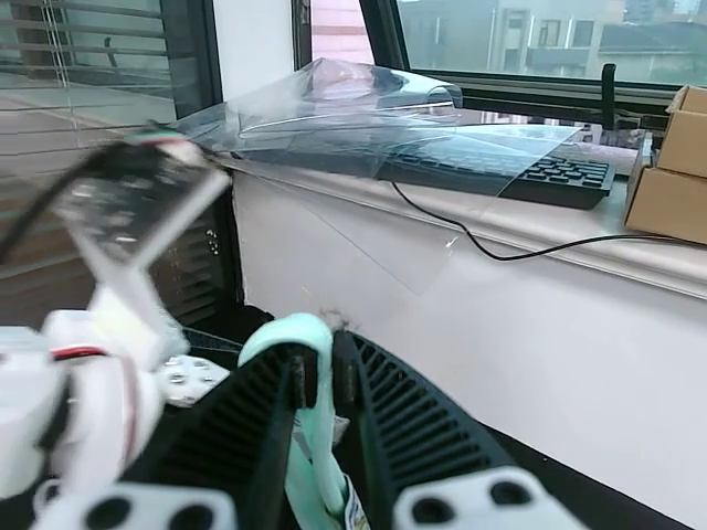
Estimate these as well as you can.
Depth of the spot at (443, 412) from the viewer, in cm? In camera coordinates, the spot at (443, 412) has a depth of 10.1 cm.
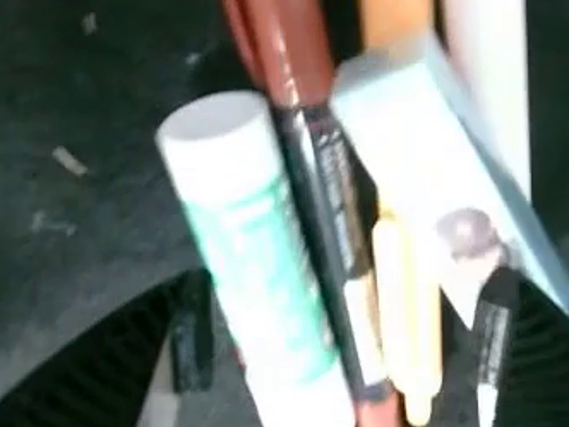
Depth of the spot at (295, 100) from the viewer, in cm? In camera coordinates, the spot at (295, 100) has a depth of 13.6 cm.
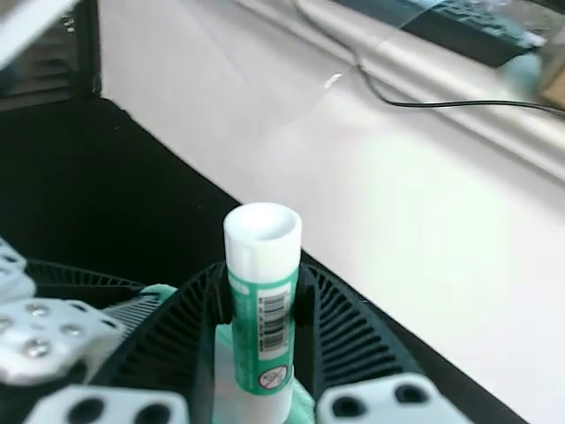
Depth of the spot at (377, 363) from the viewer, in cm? In camera coordinates, the spot at (377, 363) has a depth of 8.8 cm.
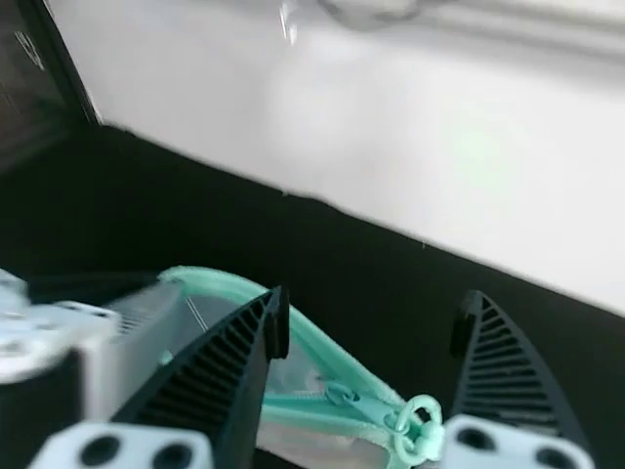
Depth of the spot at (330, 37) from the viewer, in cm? In camera coordinates, the spot at (330, 37) has a depth of 37.2 cm.
